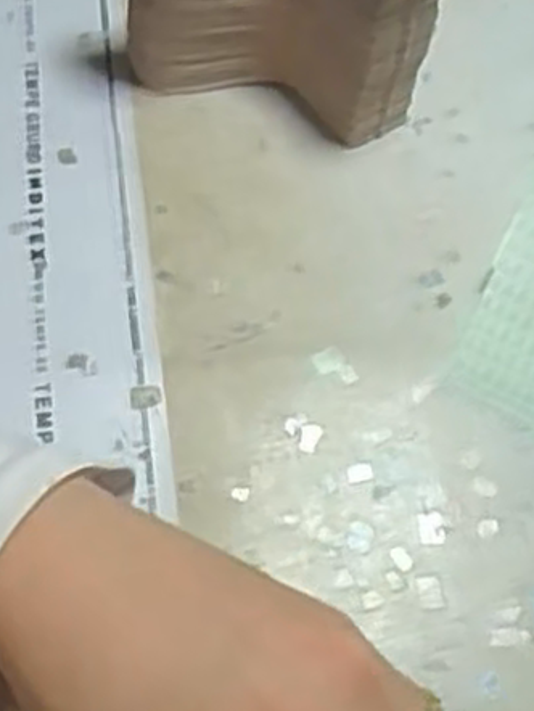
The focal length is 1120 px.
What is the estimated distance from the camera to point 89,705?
0.248m

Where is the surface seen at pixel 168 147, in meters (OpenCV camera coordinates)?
(-0.037, -0.077, 0.408)

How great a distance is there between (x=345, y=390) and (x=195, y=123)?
0.121 m

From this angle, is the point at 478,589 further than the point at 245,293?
No

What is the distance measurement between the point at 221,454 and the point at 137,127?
133 mm

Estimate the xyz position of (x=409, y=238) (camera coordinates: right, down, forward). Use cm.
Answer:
(5.0, -4.2, 39.9)

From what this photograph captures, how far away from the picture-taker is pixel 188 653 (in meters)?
0.251

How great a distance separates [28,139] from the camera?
39.9 centimetres

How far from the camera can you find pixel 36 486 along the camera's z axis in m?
0.276

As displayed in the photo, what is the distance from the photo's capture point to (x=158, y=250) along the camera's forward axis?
0.382 m

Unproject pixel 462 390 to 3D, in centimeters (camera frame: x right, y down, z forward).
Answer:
(6.3, 1.0, 36.9)

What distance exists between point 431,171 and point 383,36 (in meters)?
0.067

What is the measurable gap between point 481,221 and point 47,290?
6.13 inches

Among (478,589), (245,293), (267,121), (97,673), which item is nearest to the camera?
(97,673)

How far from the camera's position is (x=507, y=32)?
0.451 meters

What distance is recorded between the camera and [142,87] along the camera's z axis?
0.421 meters

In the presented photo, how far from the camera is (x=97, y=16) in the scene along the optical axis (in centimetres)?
43.3

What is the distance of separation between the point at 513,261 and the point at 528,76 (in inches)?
4.13

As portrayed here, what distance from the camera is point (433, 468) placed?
36.0 centimetres

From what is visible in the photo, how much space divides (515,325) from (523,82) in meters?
0.120

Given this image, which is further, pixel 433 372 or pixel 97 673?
pixel 433 372

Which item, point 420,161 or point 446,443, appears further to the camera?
point 420,161

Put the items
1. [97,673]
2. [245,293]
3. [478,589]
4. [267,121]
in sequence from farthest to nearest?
[267,121] > [245,293] > [478,589] > [97,673]
